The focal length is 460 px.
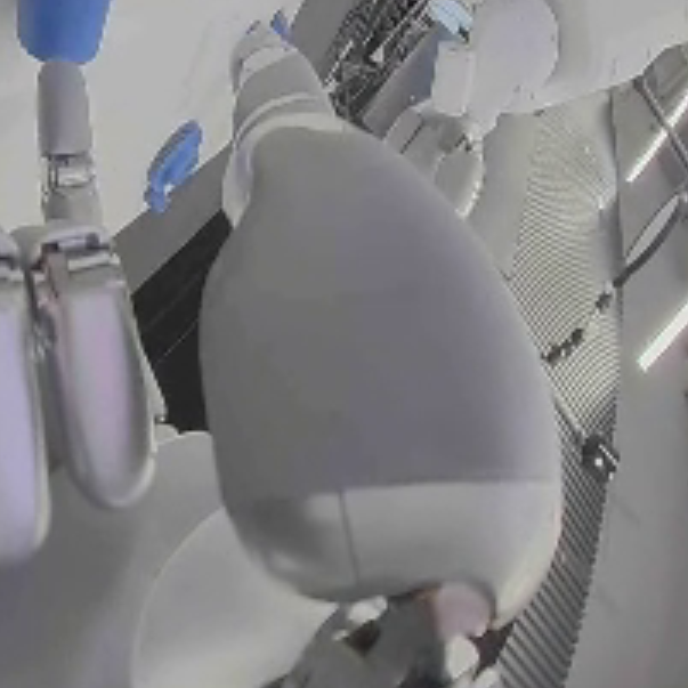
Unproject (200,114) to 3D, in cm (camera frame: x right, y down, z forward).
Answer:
(-11.9, -15.6, 36.0)

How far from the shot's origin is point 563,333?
2.255 meters

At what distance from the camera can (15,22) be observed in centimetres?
12.0

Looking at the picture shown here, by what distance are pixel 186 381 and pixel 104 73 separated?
1009mm

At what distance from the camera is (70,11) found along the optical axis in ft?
0.347

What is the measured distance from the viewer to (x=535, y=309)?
219.1 cm

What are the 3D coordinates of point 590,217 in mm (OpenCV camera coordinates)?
(1559, -513, 2755)

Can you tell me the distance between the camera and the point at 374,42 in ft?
2.705

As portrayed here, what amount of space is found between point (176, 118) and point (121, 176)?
5.7 cm

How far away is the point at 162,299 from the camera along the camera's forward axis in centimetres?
116.2

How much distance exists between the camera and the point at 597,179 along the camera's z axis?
2981 millimetres

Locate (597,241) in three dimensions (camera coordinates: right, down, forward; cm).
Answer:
(156.7, -38.9, 271.6)

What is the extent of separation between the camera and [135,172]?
32.7cm

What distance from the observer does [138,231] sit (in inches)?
18.37
